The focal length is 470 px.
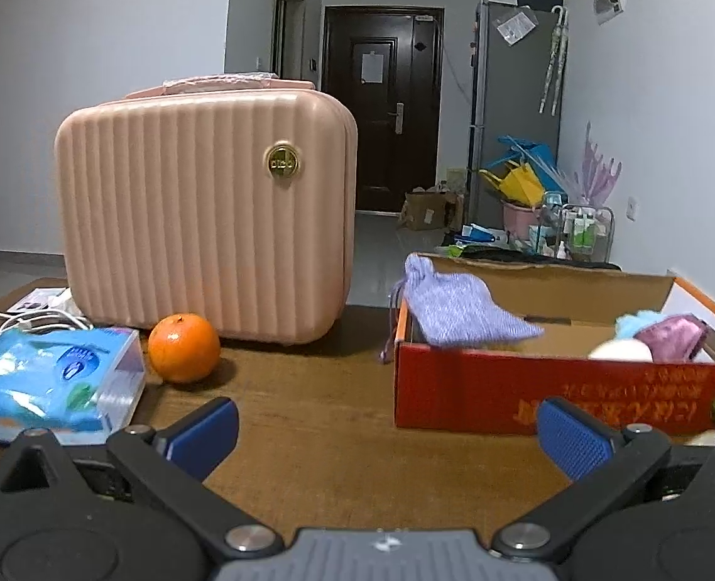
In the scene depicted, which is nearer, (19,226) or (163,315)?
(163,315)

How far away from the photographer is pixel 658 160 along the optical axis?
1.370m

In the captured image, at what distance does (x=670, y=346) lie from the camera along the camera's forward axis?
1.059 feet

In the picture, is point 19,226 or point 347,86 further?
point 347,86

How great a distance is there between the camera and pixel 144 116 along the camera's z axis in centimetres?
37.0

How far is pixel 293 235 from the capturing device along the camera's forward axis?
0.392 m

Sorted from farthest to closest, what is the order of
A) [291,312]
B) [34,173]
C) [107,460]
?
[34,173] → [291,312] → [107,460]

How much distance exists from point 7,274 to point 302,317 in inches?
136.55

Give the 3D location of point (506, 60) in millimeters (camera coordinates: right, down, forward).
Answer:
(897, -1419, 2550)

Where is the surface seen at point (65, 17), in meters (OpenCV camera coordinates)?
(-2.003, -1.807, 2.309)

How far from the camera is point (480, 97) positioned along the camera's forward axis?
2.648 m

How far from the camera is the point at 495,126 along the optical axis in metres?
2.704

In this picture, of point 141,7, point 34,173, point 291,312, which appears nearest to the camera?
point 291,312

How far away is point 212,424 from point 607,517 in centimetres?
10.0

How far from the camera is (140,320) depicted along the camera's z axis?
17.37 inches

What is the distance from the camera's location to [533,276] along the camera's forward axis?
502 mm

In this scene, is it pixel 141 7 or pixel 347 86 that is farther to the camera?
pixel 347 86

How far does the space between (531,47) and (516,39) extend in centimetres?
10.4

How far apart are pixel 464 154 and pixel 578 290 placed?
428.2 cm

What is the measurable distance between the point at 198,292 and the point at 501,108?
271.0cm

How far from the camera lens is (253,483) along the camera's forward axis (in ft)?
0.906

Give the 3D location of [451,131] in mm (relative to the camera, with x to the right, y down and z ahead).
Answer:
(915, -1578, 4406)
